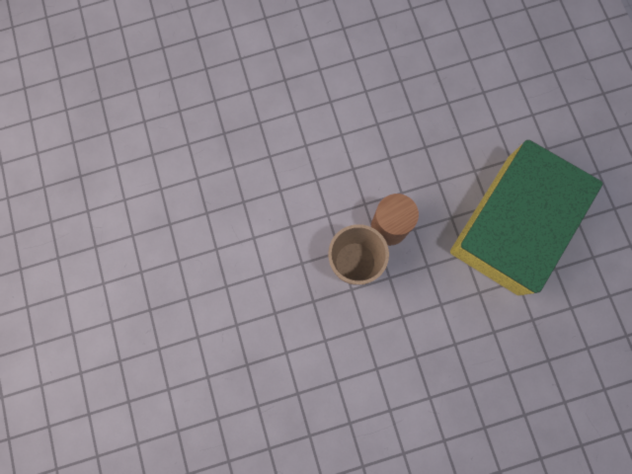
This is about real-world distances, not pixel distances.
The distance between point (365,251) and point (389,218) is 5.2 centimetres.
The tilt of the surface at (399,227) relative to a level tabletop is 0°.
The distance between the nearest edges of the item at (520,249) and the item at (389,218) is 3.9 centimetres.
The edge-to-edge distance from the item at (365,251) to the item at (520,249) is 5.9 centimetres.
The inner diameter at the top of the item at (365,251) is 4.1 centimetres.
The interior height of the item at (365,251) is 4.7 centimetres.
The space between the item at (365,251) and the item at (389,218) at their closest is 0.4 centimetres.
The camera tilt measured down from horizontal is 79°.
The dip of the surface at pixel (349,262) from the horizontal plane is 0°.
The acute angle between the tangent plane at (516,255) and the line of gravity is 90°.
